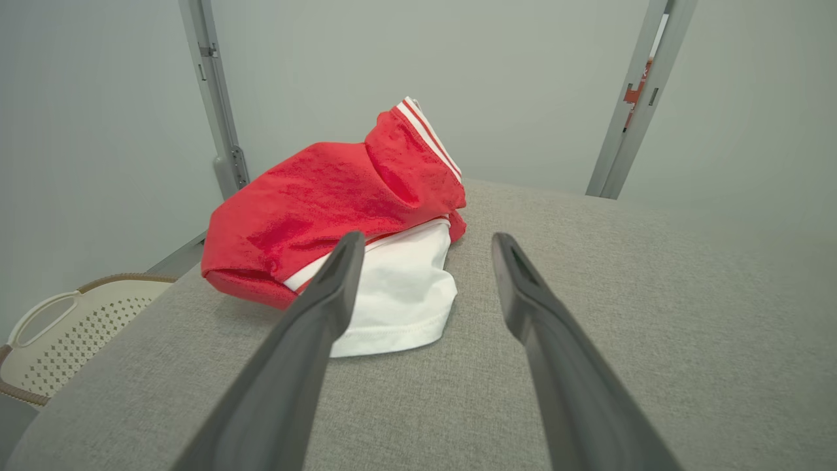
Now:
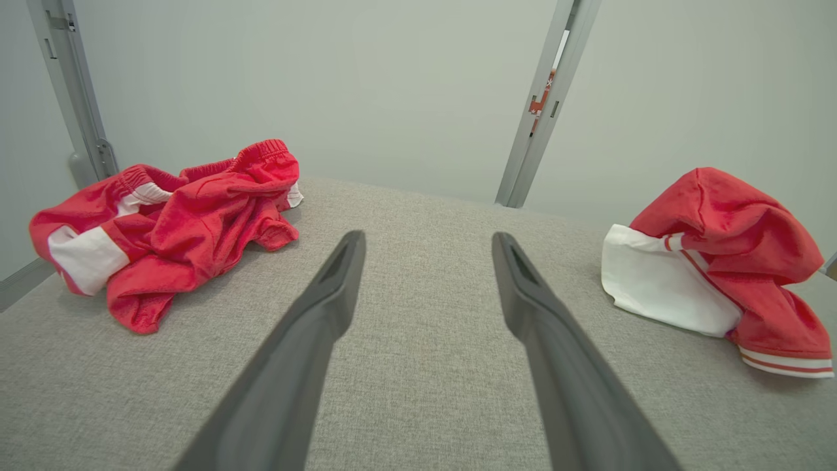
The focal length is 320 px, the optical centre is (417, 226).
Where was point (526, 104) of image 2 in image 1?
[620, 94]
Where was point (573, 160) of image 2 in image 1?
[675, 151]
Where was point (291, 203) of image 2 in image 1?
hidden
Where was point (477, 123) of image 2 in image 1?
[567, 116]
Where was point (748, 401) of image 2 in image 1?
out of view
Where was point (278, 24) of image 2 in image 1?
[378, 38]
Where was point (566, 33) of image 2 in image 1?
[665, 17]
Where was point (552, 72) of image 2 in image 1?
[649, 61]
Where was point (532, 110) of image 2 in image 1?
[628, 99]
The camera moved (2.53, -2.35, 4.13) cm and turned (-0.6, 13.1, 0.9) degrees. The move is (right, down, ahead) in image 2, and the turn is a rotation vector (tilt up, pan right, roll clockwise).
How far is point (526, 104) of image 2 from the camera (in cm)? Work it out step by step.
Same point in image 1: (620, 94)
Lens distortion: small
Corrected for the turn = (620, 94) rotated by (0.6, -13.1, -0.9) degrees = (528, 102)
Shift in x = 528 - 526 = 2 px, too small to triangulate
Depth by eye ≈ 68.8 cm
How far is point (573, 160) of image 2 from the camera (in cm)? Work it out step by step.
Same point in image 1: (675, 151)
Lens distortion: small
Corrected for the turn = (675, 151) rotated by (0.6, -13.1, -0.9) degrees = (571, 155)
Shift in y = 155 - 160 = -5 px, too small to triangulate
Depth by eye ≈ 74.5 cm
